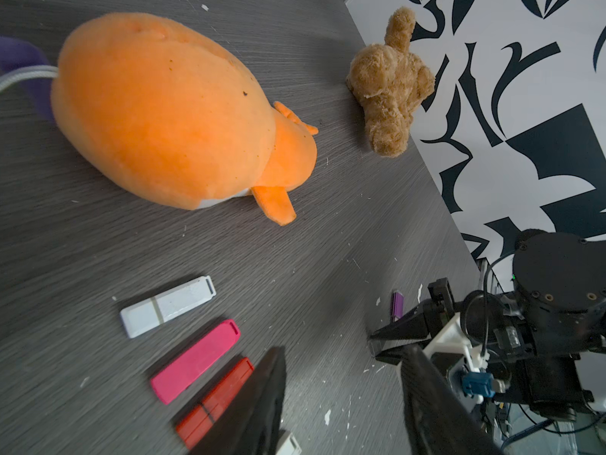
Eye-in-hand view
left or right for the orange plush at [161, 108] Answer: left
In camera terms, does the TCP go up or down to point at the orange plush at [161, 108]? Answer: up
How far in the gripper's pointing direction does the pink drive at [171, 381] lie beyond the fingertips? Use cm. A rough figure will do. Number only. Answer: 4
At what distance from the camera does the orange plush at [161, 108] appear? Use cm. A rough figure will do. Number only. Answer: 13
how far sideways is the pink drive at [171, 381] from the tool tip
Use cm. A rough figure will do. Answer: left by 11
in gripper-cam coordinates, is the pink drive at [171, 381] an up move or a down move? Answer: down
